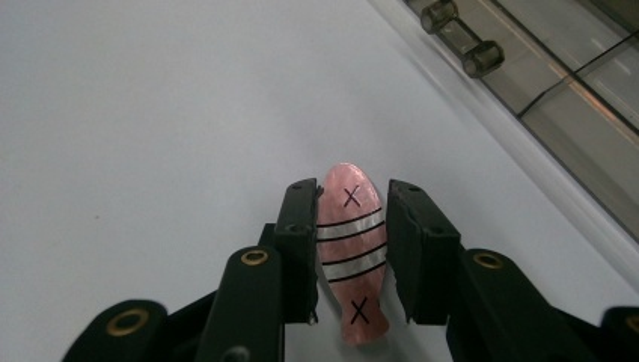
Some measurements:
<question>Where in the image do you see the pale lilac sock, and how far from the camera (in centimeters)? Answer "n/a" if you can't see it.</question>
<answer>n/a</answer>
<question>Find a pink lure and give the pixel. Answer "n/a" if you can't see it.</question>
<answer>(350, 255)</answer>
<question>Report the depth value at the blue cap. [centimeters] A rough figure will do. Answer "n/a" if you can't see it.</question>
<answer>n/a</answer>
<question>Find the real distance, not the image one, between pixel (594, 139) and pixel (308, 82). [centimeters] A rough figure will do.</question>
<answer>Around 11 centimeters, point to point.</answer>
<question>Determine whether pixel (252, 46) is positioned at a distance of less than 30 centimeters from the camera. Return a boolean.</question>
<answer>True</answer>
